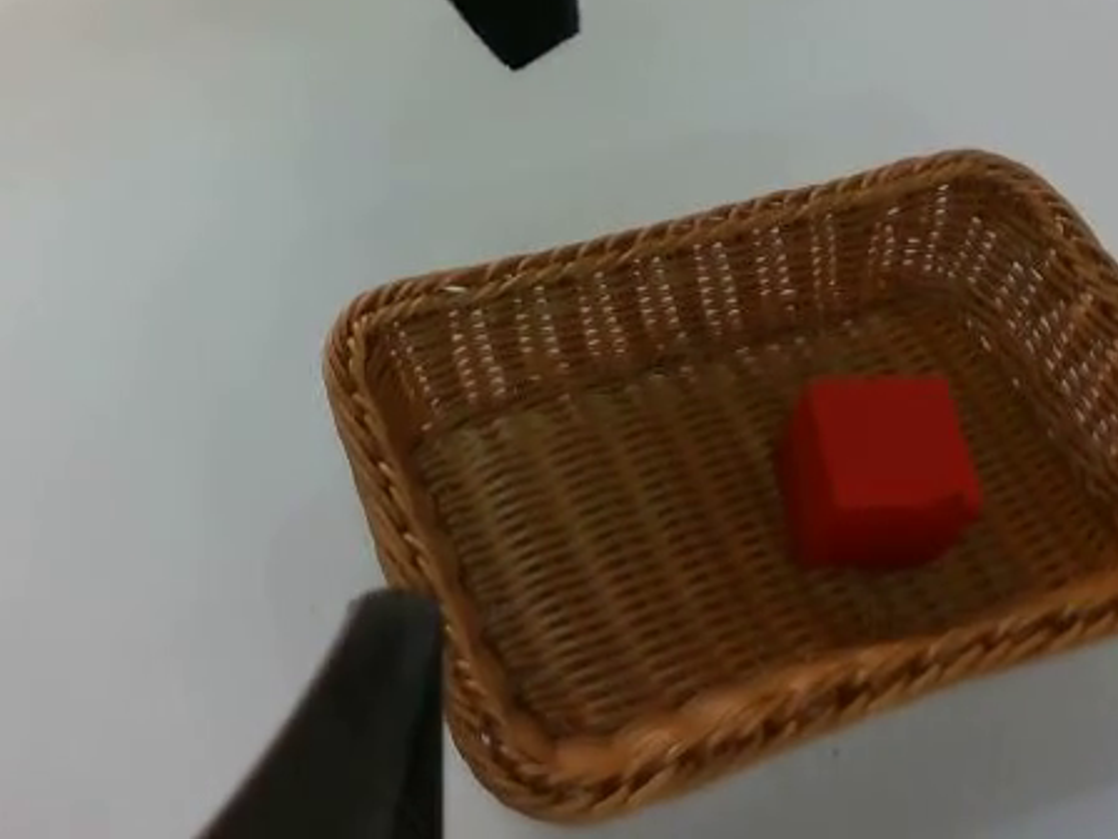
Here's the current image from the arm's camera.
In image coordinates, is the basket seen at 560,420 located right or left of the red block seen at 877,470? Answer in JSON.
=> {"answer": "left"}
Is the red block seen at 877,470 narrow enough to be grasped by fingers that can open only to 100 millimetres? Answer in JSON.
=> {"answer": true}
